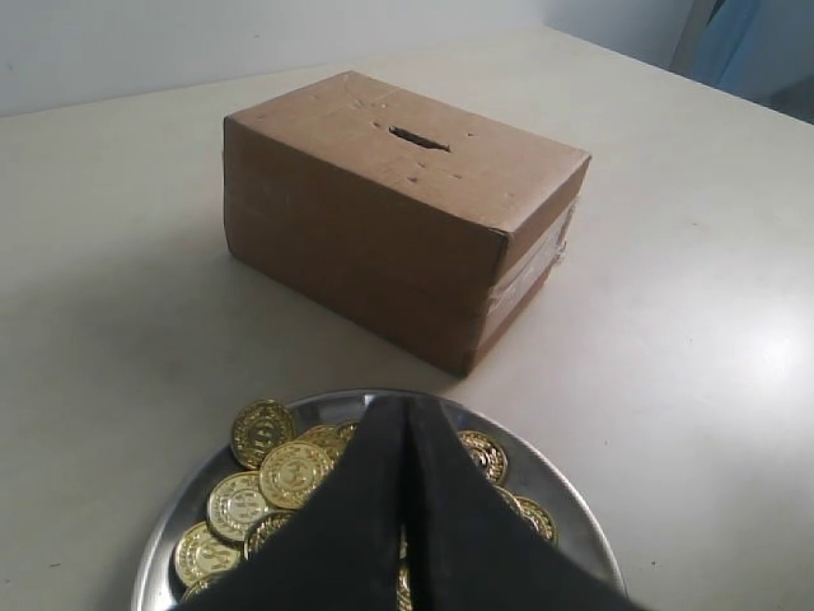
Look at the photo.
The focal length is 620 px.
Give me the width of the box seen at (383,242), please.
22.9 cm.
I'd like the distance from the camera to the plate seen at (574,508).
30.2 cm.
